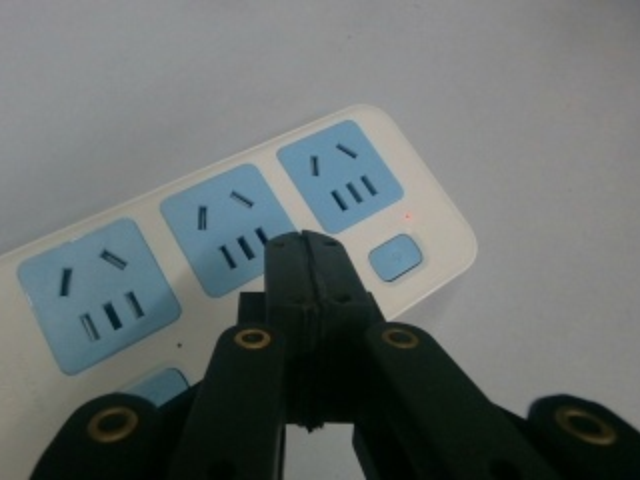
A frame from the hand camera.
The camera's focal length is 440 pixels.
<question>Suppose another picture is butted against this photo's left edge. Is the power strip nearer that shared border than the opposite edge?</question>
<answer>Yes.</answer>
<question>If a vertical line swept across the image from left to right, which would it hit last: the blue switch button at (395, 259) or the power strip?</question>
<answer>The blue switch button.</answer>
